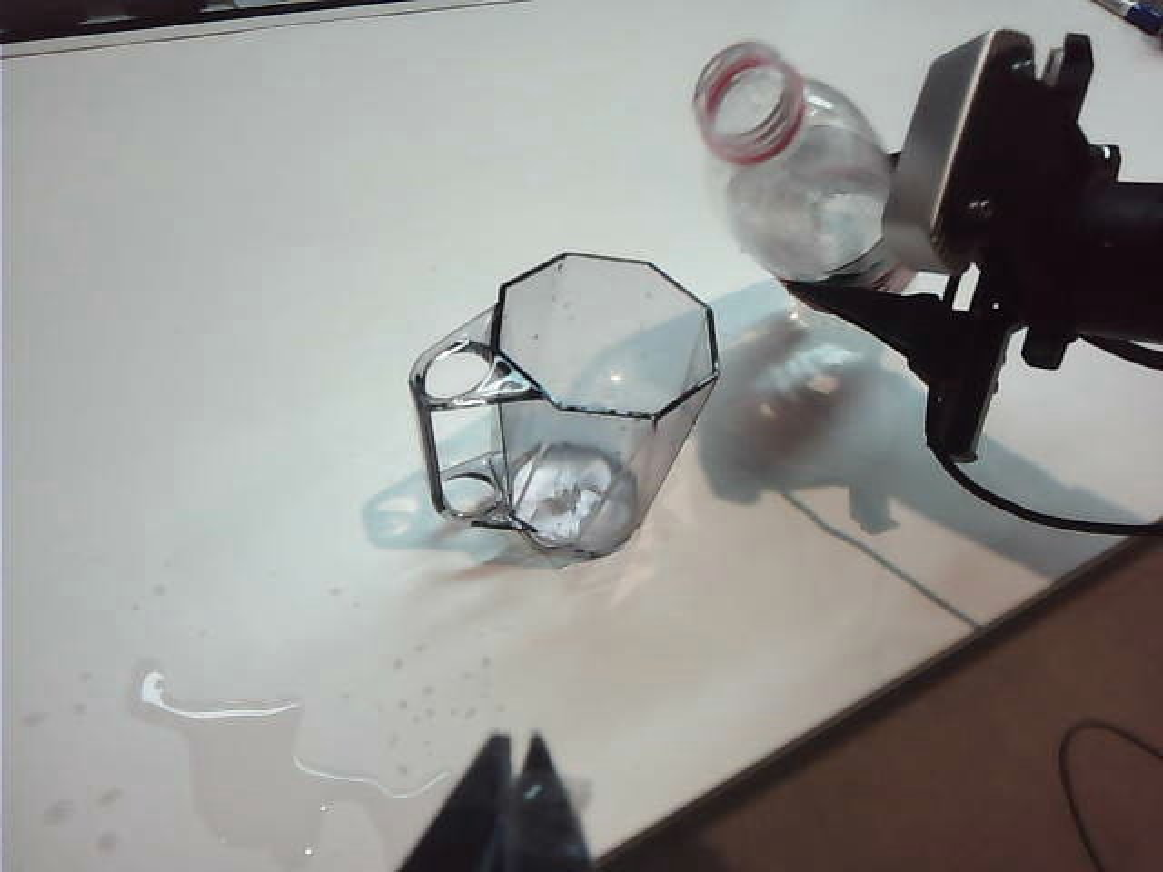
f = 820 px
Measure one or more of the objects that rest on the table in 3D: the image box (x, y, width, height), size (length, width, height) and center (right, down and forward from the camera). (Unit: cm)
clear plastic mug: [409, 253, 309, 303], [10.1, 6.8, 10.1], [-1.0, -0.7, 32.2] cm

